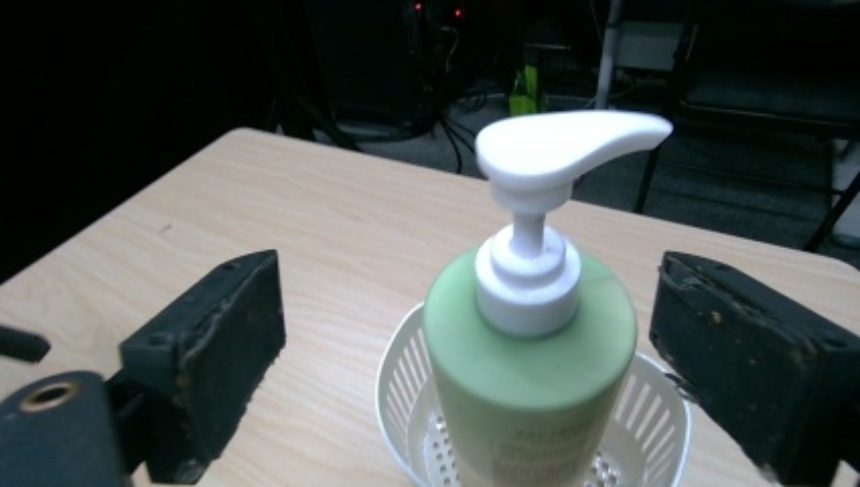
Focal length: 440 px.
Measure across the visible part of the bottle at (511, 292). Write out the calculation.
Real size ~ 7.5 cm
Edges: (434, 280), (634, 312)
Size in the image = sqrt((634 - 434)**2 + (312 - 280)**2) = 203 px
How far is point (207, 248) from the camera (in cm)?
50.6
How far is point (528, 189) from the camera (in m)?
0.11
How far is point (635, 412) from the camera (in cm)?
26.3
